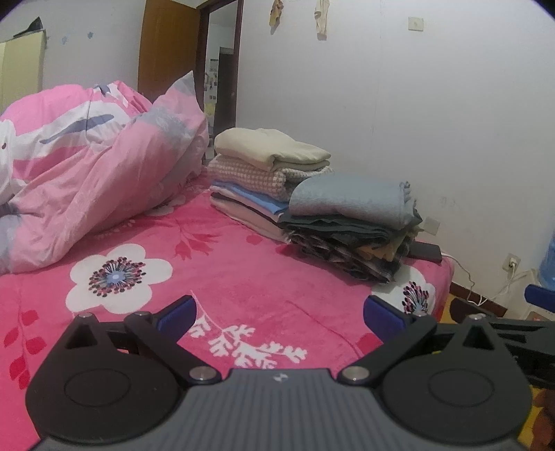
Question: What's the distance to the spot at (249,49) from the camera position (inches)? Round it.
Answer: It's 64in away.

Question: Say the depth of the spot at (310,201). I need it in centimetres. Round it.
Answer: I'd say 48cm.

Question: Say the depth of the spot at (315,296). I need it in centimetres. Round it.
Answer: About 45cm.

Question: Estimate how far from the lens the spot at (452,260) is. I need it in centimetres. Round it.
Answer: Estimated at 63cm.

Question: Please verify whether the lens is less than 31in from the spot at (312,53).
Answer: no

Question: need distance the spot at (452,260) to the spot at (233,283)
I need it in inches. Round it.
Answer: I get 24in.

